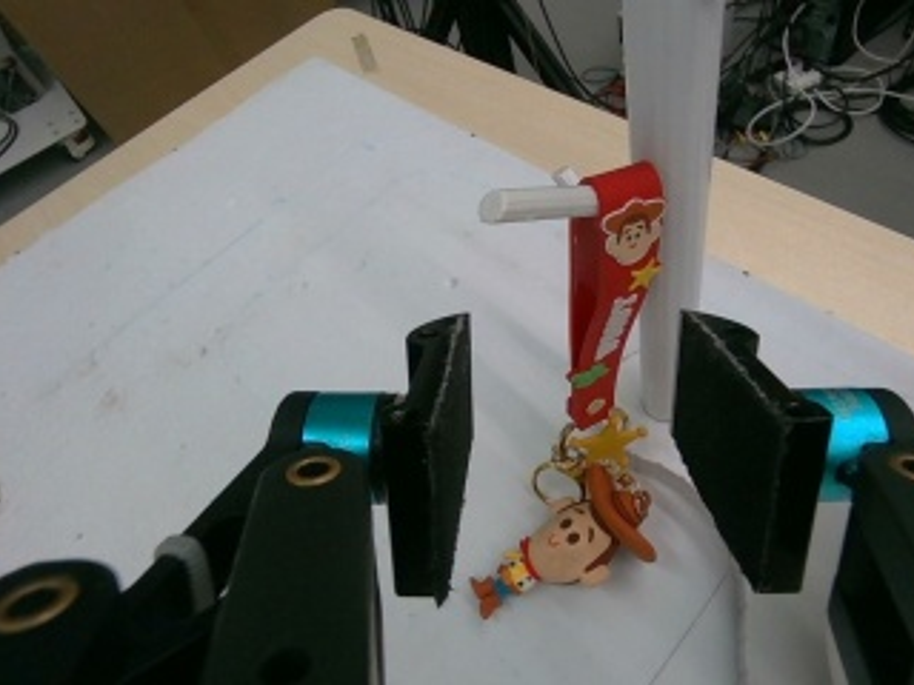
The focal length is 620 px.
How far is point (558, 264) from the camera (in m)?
0.324
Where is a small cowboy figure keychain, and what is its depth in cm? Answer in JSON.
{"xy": [564, 555], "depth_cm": 22.2}
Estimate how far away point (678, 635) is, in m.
0.220
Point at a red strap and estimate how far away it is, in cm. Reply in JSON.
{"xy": [615, 238], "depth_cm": 14.4}
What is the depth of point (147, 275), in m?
0.381
